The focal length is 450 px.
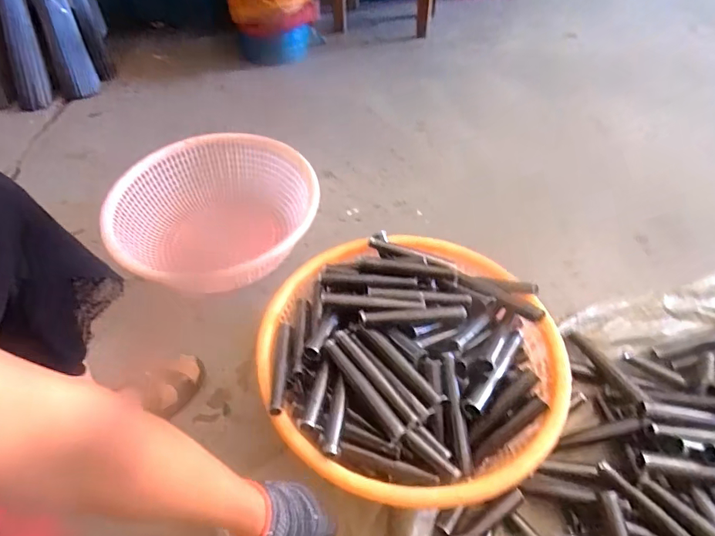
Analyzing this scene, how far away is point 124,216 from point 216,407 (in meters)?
0.422

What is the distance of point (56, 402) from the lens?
266 mm

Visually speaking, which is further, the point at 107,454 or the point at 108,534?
the point at 108,534

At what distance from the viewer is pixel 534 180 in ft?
3.546

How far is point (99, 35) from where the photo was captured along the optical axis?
4.100ft

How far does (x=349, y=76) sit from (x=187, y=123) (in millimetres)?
520

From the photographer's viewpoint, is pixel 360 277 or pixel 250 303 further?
pixel 250 303

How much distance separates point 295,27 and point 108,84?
602 millimetres

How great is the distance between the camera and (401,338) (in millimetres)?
621

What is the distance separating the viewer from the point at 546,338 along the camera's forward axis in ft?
2.129

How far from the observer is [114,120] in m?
1.265

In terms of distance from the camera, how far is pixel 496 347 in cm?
61.8

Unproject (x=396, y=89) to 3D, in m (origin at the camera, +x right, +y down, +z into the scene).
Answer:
(0.106, -0.516, 1.300)

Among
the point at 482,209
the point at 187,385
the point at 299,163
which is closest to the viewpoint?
the point at 187,385

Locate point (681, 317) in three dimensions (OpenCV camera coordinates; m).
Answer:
(0.510, 0.077, 0.775)

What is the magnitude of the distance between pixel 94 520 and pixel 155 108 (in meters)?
1.170

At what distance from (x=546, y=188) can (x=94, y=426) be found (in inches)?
39.97

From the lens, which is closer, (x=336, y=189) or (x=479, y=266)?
(x=479, y=266)

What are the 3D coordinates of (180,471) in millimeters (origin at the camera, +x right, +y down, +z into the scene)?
(-138, 157, 335)

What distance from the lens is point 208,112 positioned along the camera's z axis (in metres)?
1.351

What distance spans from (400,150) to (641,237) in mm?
542

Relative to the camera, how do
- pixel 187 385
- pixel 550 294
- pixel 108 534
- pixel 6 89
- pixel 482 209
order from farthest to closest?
pixel 6 89
pixel 482 209
pixel 550 294
pixel 187 385
pixel 108 534

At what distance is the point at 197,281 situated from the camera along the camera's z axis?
2.438ft
